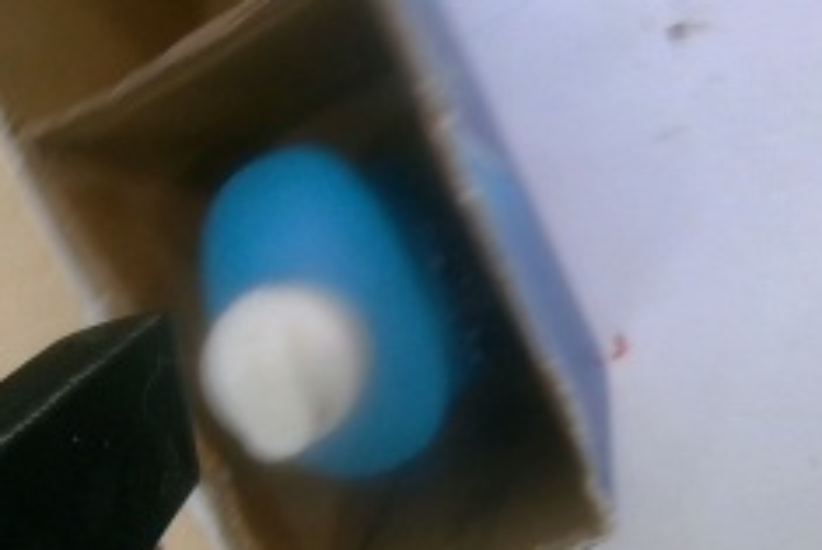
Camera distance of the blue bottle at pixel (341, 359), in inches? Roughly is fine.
6 in
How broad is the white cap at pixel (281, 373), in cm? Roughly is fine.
3 cm
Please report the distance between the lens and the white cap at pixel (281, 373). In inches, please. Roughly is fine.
6 in
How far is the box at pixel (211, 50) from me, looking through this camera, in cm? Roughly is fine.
18 cm
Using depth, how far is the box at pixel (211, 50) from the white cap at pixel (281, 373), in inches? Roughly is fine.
3 in
